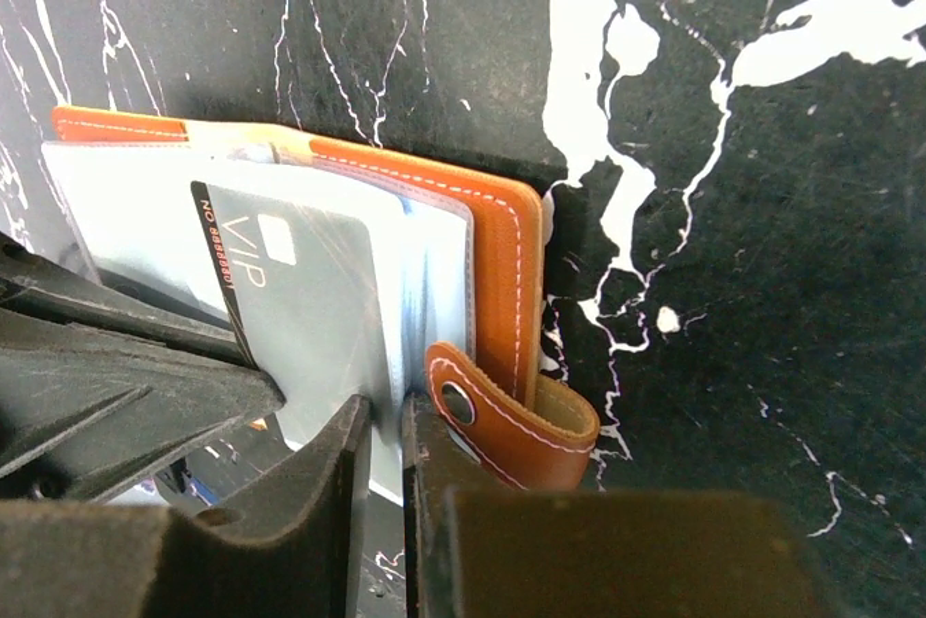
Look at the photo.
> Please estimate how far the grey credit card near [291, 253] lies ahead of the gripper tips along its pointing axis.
around 0.019 metres
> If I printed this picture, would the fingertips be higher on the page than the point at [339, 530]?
yes
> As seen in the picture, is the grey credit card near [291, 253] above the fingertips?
yes
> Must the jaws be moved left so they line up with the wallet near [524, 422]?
no
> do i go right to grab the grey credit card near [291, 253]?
no
